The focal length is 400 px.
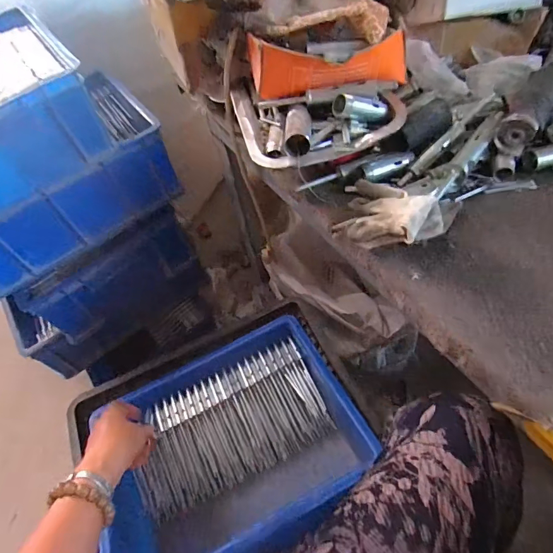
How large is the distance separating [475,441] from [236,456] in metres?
0.348

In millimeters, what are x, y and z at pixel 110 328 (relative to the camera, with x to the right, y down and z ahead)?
(-338, 106, 803)

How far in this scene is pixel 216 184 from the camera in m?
1.210

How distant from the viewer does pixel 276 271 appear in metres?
0.843

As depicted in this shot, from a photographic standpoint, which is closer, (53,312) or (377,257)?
(377,257)

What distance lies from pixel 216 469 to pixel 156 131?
526 mm

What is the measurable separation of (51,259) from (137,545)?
456 mm

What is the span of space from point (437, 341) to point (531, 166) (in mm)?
253

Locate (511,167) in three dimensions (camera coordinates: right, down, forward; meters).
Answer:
(0.265, -0.123, 0.446)

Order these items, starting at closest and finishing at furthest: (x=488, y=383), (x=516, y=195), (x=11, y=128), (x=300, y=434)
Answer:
(x=488, y=383)
(x=516, y=195)
(x=11, y=128)
(x=300, y=434)

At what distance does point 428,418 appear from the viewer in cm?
40.8

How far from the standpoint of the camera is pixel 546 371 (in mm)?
317

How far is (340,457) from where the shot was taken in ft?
1.887

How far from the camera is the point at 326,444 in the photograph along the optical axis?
604 millimetres

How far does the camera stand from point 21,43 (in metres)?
0.609

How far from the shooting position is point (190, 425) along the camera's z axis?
0.581 m

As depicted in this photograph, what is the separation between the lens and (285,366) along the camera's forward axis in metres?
0.605

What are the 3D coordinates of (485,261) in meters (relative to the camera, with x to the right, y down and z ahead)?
(0.204, -0.015, 0.387)

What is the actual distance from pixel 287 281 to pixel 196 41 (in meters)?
0.458

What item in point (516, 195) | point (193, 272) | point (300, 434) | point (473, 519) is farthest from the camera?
point (193, 272)

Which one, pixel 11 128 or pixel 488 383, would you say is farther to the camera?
pixel 11 128

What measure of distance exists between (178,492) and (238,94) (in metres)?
0.563

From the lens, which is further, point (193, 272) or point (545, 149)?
point (193, 272)
